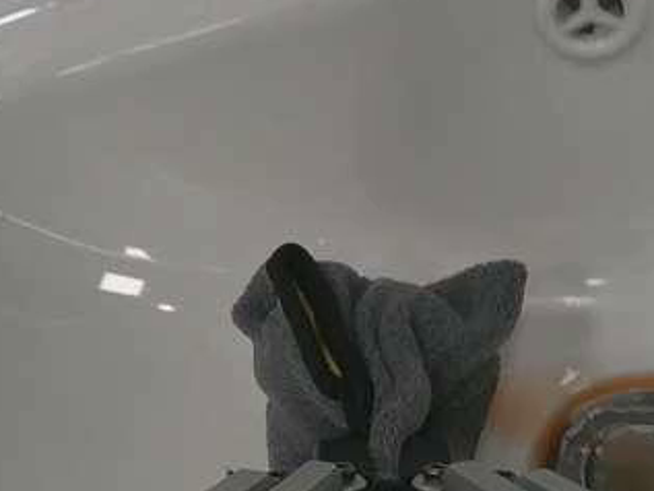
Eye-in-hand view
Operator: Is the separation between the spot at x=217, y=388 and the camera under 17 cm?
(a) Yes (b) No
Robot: (b)
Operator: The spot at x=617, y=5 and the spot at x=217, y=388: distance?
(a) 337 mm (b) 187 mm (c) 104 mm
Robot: (b)
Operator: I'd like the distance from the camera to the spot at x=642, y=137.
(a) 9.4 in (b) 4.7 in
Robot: (a)
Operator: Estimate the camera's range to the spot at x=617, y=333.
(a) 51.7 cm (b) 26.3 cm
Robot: (b)
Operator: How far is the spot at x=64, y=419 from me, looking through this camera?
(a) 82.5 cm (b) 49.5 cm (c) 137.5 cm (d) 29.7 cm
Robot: (d)
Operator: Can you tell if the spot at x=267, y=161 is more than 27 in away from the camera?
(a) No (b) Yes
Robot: (a)
